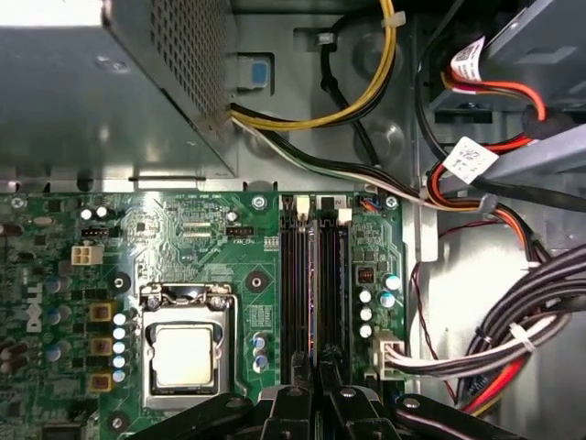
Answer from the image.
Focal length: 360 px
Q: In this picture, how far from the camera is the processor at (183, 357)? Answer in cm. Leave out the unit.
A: 19.1
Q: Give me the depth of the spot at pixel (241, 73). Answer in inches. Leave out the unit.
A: 8.4
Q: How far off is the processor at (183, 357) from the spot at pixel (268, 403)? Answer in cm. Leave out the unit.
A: 10.0
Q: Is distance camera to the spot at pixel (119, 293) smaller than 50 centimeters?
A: yep
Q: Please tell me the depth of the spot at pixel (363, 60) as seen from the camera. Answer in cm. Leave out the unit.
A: 21.6
